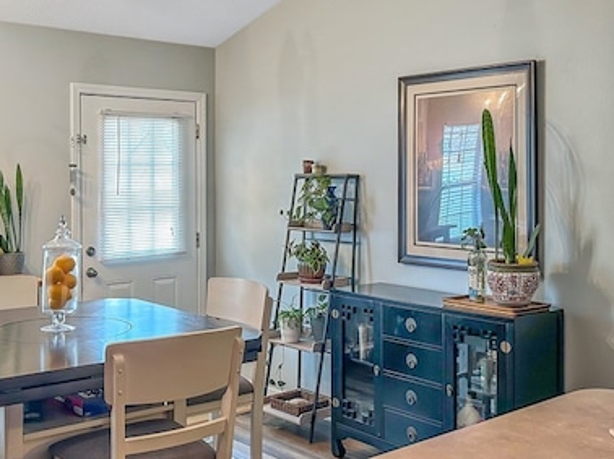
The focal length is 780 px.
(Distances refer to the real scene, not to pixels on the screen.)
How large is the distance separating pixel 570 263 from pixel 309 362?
1793mm

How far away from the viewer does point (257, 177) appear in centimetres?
510

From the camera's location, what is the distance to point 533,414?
1680 mm

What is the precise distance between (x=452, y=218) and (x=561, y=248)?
0.59 metres

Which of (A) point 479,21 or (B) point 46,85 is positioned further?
(B) point 46,85

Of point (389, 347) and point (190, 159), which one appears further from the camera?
point (190, 159)

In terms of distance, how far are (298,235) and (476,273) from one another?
155 cm

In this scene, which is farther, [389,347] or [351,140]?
[351,140]

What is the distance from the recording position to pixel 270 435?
4325 mm

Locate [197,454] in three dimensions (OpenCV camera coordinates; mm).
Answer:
(-330, 680, 2288)

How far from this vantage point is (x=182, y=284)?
5.29 meters

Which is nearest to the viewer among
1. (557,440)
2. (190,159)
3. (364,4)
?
(557,440)

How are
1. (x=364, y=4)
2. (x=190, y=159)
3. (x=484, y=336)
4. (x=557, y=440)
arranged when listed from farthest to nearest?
1. (x=190, y=159)
2. (x=364, y=4)
3. (x=484, y=336)
4. (x=557, y=440)

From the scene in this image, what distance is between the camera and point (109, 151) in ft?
16.1

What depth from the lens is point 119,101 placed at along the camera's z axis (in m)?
4.93

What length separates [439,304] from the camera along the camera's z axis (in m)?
3.60

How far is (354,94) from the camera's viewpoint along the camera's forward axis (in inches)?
175

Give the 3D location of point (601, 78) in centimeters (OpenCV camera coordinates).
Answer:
(124, -63, 338)

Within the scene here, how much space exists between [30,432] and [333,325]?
2022 mm

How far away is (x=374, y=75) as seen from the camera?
4.33m

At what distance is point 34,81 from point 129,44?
27.7 inches

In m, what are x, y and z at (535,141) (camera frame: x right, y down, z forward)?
(1.03, -0.39, 3.59)

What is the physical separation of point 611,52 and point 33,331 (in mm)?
2575
